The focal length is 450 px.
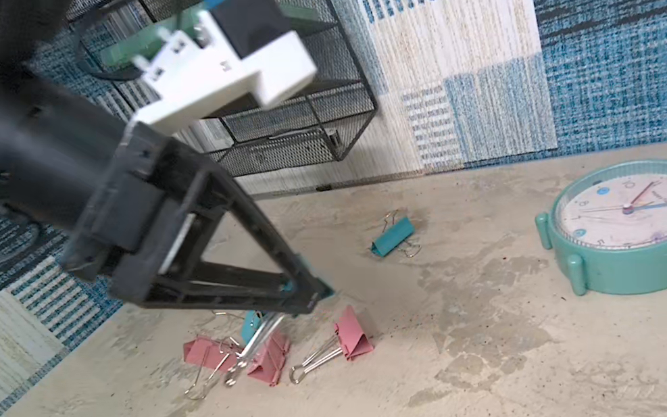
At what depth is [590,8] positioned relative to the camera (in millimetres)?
475

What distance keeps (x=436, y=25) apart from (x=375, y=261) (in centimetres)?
28.2

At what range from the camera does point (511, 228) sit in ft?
1.487

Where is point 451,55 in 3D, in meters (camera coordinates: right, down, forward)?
(0.152, -0.177, 0.588)

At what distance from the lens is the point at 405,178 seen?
0.702 metres

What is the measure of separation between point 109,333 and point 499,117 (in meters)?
0.611

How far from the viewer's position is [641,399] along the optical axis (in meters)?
0.241

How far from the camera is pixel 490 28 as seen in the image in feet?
1.789

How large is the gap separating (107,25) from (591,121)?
757 mm

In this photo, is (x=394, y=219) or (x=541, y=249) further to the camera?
(x=394, y=219)

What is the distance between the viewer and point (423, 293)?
1.419 feet

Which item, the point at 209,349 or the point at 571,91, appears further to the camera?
the point at 571,91

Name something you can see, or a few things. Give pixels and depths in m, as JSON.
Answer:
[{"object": "loose teal clip", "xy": [393, 238], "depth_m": 0.521}]

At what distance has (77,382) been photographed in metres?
0.617

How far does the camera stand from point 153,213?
22.0 cm

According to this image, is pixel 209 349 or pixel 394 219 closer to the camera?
pixel 209 349

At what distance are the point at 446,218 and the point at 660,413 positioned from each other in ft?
1.060

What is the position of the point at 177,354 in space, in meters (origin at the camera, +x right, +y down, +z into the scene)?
(-0.178, 0.162, 0.556)
